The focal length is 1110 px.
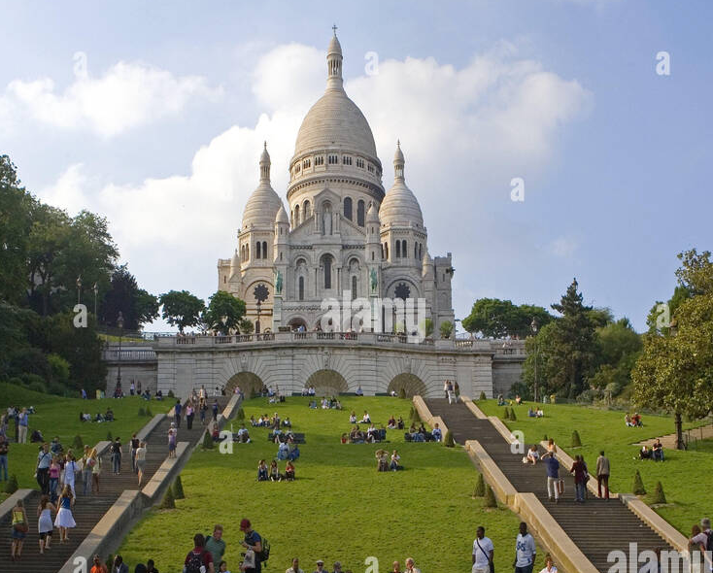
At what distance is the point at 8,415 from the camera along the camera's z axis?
1647 inches

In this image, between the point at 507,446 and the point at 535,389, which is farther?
the point at 535,389

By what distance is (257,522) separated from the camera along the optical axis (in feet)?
85.2

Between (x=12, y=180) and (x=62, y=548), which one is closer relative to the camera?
(x=62, y=548)

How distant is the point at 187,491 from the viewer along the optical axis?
30.1m

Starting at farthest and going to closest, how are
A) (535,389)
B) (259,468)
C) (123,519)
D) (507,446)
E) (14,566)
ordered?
(535,389), (507,446), (259,468), (123,519), (14,566)

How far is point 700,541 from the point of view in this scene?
18.1 m

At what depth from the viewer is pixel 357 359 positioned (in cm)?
6480

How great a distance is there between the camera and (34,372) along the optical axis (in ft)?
205

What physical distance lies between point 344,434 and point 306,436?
1.58m

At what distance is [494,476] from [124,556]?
464 inches

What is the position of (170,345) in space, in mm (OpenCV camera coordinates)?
(-11100, 3528, 66088)

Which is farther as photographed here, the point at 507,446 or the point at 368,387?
the point at 368,387

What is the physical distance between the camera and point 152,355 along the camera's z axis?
238 feet

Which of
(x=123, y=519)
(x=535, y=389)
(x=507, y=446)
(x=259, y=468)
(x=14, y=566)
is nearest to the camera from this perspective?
(x=14, y=566)

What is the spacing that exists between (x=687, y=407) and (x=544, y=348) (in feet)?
107

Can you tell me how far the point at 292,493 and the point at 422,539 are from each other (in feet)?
19.2

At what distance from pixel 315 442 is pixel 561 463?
9945 millimetres

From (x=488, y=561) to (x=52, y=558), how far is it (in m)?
9.18

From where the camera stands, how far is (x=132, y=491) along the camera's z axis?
91.9 feet

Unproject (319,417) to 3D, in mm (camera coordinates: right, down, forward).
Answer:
(-1617, 5658, 47597)

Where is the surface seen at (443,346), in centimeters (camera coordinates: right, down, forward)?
(536, 369, 6796)

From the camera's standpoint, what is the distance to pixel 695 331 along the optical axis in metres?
38.5
